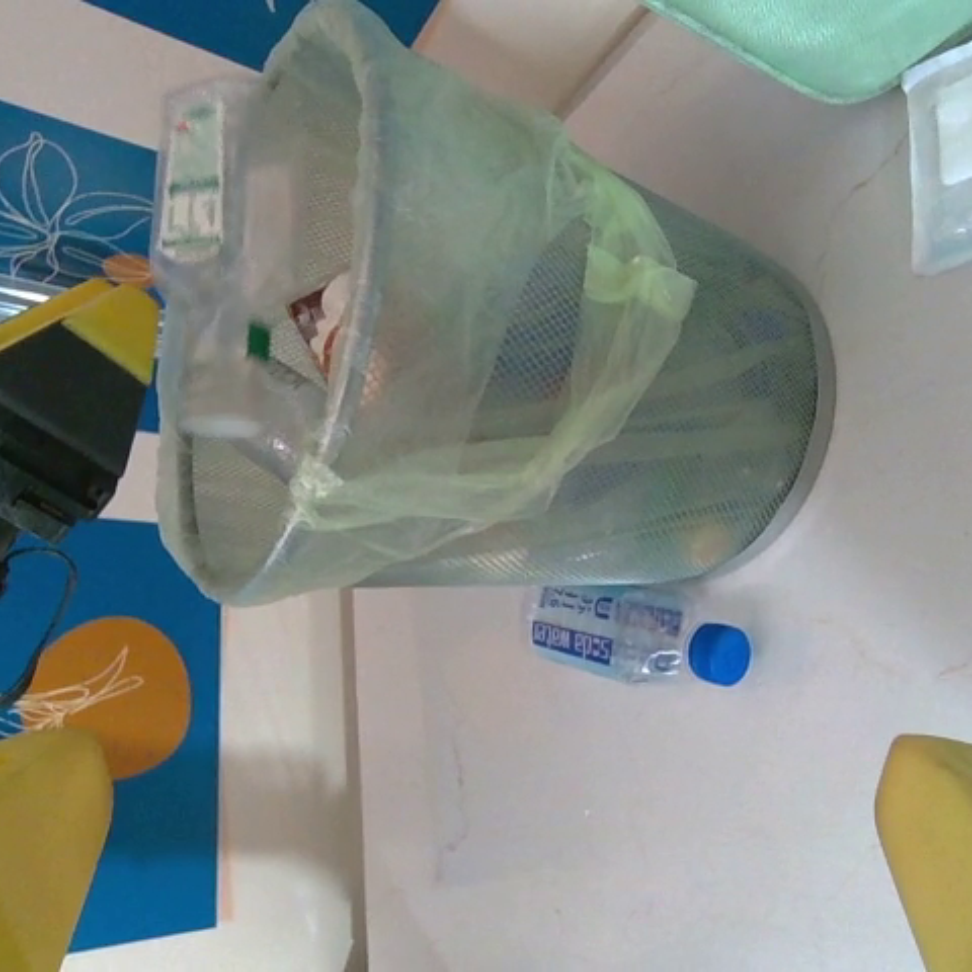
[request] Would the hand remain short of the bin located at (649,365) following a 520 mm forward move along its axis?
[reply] Nope.
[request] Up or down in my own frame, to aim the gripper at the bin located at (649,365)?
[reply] Down.
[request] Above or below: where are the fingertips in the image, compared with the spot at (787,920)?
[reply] Above.
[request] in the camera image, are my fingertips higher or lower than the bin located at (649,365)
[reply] Lower.
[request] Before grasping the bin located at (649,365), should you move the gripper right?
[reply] Yep.
